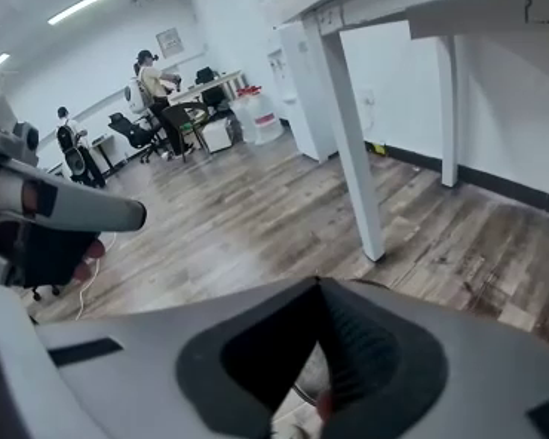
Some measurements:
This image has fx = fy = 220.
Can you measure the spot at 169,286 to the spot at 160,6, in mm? 5286 mm
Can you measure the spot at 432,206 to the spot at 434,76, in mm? 538 mm
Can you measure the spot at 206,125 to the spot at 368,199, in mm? 2386 mm
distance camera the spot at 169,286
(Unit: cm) 107.9 cm
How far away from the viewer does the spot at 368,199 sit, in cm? 55.2 cm
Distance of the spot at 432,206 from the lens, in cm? 75.3 cm
